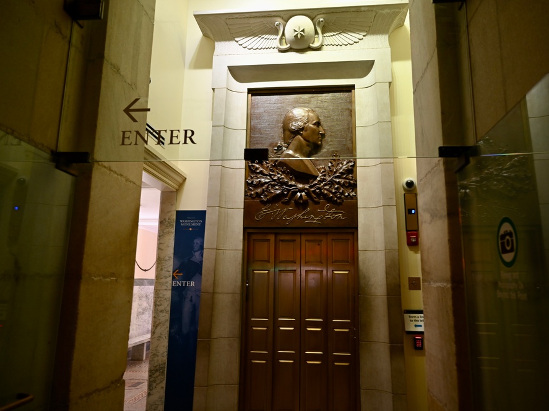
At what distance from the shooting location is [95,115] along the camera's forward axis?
2126mm

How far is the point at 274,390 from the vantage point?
5.21m

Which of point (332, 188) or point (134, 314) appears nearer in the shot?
point (332, 188)

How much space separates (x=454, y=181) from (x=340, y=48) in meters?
4.07

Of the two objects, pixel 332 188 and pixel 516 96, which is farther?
pixel 332 188

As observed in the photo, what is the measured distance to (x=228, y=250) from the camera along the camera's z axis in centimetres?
544

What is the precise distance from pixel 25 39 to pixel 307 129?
6.87 feet

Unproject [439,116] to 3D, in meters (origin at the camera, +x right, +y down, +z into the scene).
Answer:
(0.83, -0.45, 1.98)

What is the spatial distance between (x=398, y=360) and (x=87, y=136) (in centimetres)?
437

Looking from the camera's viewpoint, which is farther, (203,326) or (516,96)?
(203,326)

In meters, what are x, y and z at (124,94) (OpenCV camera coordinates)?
(-0.84, -0.62, 2.23)

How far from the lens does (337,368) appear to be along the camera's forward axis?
16.9 ft

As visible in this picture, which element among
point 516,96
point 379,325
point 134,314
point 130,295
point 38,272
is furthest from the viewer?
point 134,314

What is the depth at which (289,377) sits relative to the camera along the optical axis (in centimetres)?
522

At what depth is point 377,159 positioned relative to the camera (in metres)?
5.49

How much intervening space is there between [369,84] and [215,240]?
302 cm

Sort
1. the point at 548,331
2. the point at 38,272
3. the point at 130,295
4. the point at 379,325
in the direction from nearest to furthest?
the point at 548,331 → the point at 38,272 → the point at 130,295 → the point at 379,325

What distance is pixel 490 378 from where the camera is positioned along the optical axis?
157 cm

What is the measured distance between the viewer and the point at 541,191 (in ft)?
3.98

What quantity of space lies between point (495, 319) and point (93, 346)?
1.88 metres

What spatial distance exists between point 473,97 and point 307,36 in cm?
389

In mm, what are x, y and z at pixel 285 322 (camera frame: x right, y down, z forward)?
(153, 1591, 5350)

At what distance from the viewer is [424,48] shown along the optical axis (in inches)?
89.4
